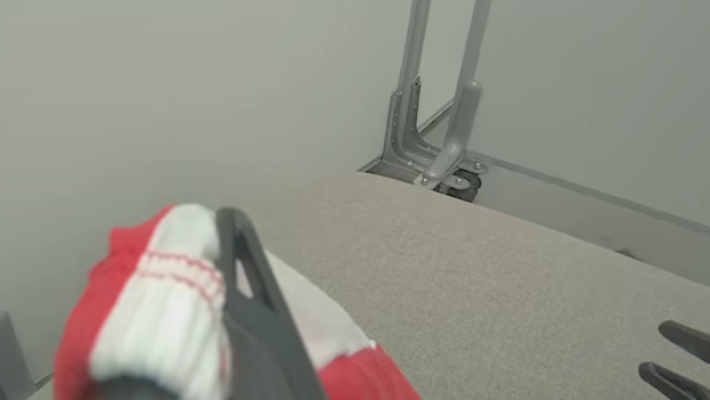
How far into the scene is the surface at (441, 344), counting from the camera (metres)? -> 0.481 metres
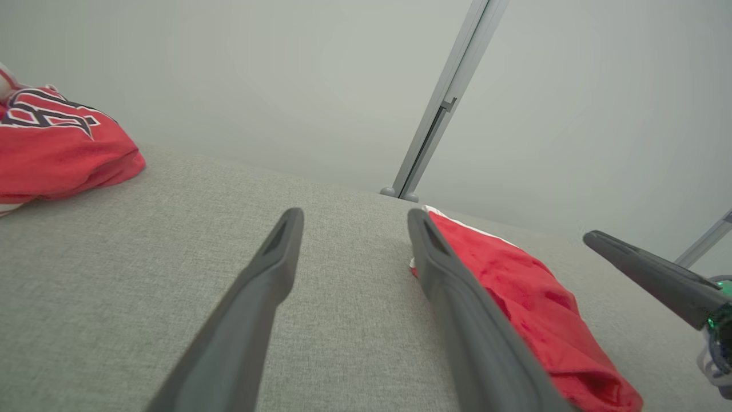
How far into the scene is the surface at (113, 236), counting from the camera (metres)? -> 0.213 metres
